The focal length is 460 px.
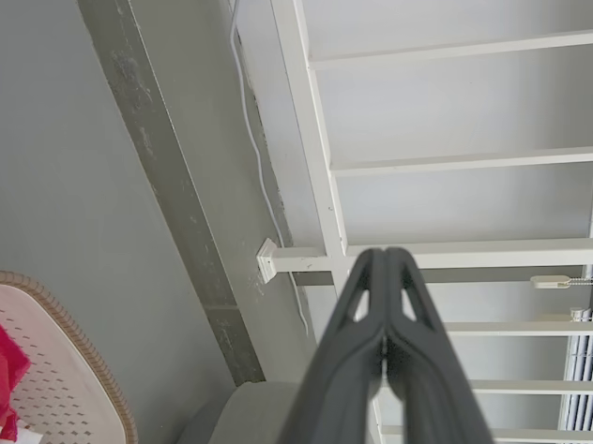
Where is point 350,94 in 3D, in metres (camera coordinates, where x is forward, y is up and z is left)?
(0.999, 0.280, -0.118)

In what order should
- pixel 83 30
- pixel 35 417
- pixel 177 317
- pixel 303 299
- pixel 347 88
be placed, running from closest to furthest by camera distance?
1. pixel 35 417
2. pixel 83 30
3. pixel 177 317
4. pixel 347 88
5. pixel 303 299

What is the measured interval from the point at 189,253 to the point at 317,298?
50.1cm

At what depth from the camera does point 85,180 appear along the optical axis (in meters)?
0.648

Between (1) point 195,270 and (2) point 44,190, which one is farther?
(1) point 195,270

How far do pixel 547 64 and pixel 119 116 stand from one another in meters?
0.783

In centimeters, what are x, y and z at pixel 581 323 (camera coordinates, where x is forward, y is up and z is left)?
(88.2, -21.5, -60.0)

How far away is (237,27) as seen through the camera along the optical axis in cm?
95.1

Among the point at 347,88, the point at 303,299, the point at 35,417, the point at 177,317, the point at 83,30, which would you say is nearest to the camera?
the point at 35,417

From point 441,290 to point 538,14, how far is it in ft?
2.120

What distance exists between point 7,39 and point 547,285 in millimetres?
988

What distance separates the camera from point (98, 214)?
66.6 centimetres

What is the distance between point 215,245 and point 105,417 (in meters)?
0.360

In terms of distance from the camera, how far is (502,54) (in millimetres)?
870

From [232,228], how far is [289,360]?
40.0 cm

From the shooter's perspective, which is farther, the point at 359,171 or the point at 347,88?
the point at 347,88

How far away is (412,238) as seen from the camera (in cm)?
114.4

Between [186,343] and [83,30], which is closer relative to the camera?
[83,30]

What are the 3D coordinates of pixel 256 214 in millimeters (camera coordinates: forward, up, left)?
(969, 15, 80)

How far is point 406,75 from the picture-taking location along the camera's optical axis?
93.9cm

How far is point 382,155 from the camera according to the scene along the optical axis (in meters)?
1.052

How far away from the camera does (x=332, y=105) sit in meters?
1.020

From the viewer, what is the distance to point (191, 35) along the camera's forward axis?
0.775 metres
